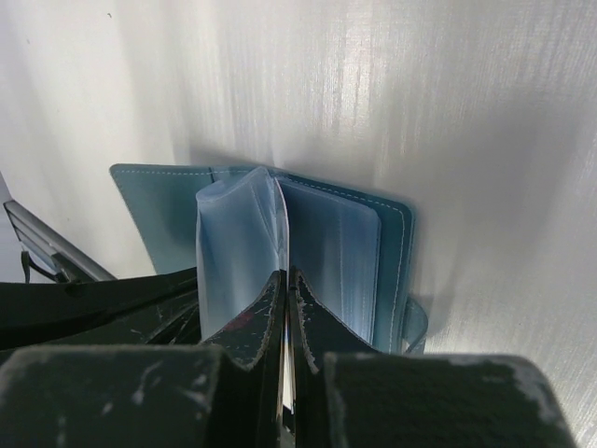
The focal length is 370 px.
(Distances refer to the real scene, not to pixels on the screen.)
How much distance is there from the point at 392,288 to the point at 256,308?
6.7 centimetres

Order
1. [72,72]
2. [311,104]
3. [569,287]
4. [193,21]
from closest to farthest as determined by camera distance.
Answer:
[569,287], [311,104], [193,21], [72,72]

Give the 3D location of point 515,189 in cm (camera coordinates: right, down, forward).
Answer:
(6.3, -1.1, 10.5)

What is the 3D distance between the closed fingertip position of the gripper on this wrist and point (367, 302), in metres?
0.037

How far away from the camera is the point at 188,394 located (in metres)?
0.031

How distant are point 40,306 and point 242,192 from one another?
0.288 ft

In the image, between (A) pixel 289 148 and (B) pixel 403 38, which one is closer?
(B) pixel 403 38

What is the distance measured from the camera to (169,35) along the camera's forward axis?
176 mm

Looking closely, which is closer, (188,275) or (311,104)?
(311,104)

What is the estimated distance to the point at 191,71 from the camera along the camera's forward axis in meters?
0.176

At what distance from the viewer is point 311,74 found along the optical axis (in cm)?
13.4

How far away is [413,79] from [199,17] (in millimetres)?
103

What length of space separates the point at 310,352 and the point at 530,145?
0.267 feet

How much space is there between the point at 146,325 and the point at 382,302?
99mm

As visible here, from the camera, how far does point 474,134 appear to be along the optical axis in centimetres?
10.6

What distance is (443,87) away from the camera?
0.350 feet

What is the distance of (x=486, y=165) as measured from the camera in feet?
0.352

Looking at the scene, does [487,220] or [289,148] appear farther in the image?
[289,148]

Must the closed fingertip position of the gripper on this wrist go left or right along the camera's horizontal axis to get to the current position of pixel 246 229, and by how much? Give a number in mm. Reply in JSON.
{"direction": "left", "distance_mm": 20}

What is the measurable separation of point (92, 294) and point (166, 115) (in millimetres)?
106

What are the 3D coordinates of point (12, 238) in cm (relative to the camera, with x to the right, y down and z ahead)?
(-50.6, 2.0, 63.9)

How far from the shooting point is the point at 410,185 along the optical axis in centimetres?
12.6

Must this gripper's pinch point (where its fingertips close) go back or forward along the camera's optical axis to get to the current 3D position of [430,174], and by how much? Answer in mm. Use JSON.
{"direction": "back", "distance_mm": 29}

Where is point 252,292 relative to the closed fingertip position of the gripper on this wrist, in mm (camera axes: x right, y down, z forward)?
(-19, 12, 31)

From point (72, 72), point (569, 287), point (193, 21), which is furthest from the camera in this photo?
point (72, 72)

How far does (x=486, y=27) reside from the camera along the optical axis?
0.094 metres

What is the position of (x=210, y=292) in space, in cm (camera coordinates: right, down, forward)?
(-4.2, 3.1, 17.4)
